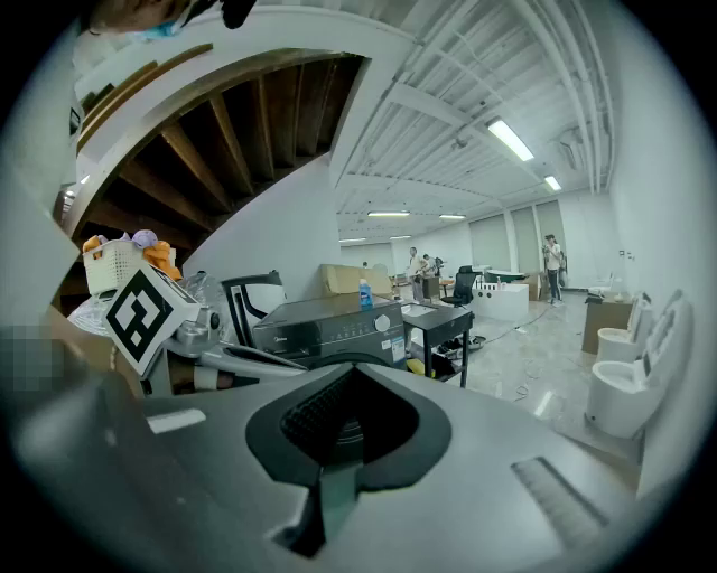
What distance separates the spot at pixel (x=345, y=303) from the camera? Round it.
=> 0.82 m
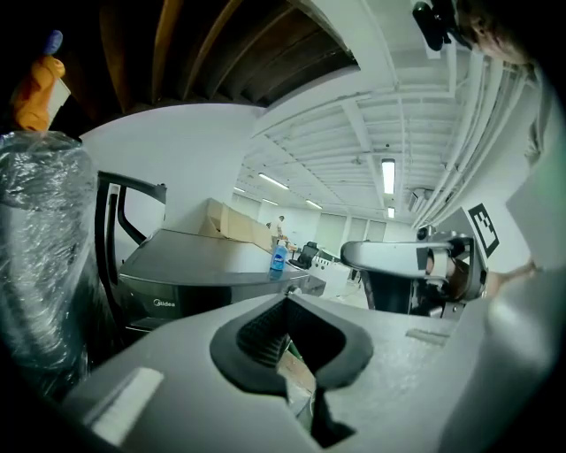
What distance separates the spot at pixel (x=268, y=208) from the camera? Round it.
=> 5.29 m
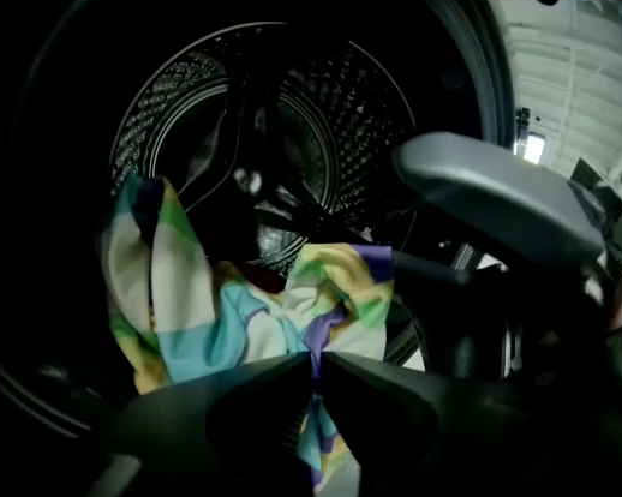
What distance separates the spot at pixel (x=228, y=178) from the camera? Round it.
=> 0.43 m
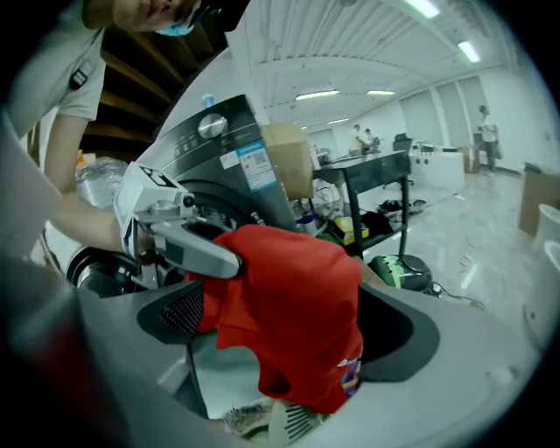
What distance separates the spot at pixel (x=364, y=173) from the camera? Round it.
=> 0.57 m
